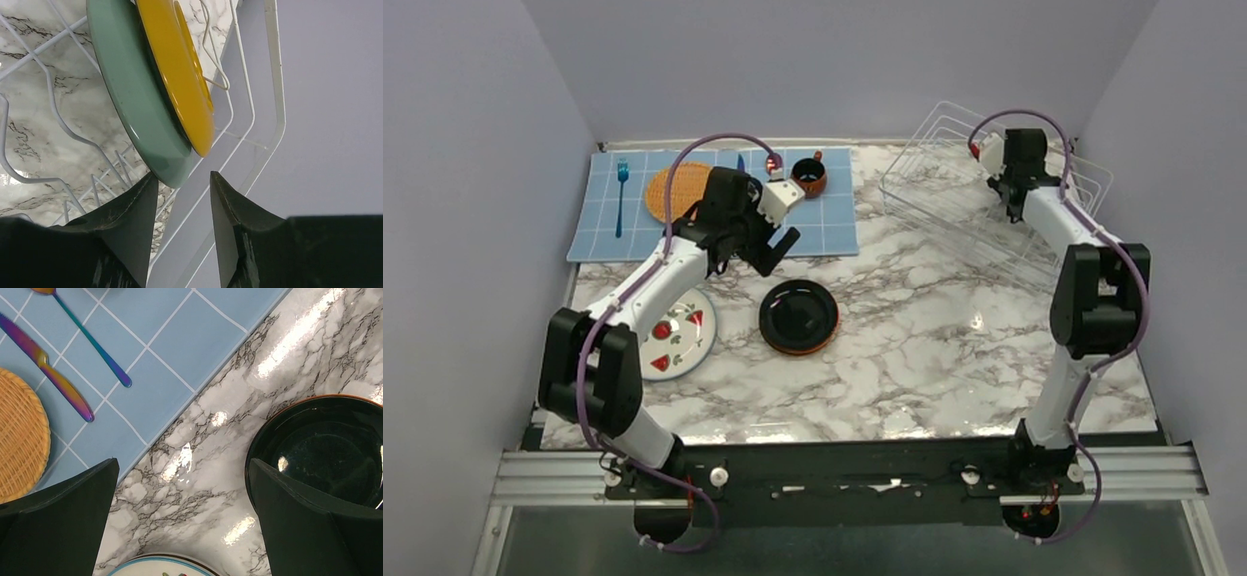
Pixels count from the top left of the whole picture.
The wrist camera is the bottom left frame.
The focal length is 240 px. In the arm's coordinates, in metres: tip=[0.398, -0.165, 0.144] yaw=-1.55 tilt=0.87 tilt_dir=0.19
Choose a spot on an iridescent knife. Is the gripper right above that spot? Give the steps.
Iridescent knife: pixel (48, 371)
Spot straight below the gripper: (208, 448)
Error right in the image ~ -0.203 m
Error up in the image ~ 0.096 m
Image right, in the arm's axes = (cos(yaw), sin(yaw)) = (cos(-1.55), sin(-1.55)) = (0.021, -1.000)
Image up, in the arm's axes = (-sin(yaw), cos(yaw)) = (1.000, 0.021)
Move = error right * image right + error up * image up = -0.203 * (0.021, -1.000) + 0.096 * (1.000, 0.021) = (0.092, 0.205) m
New position = tip + move = (0.398, -0.165) + (0.092, 0.205) = (0.490, 0.040) m
Distance to move = sqrt(0.092**2 + 0.205**2) = 0.225 m
Lined up (within 0.02 m)? 0.225 >= 0.02, so no
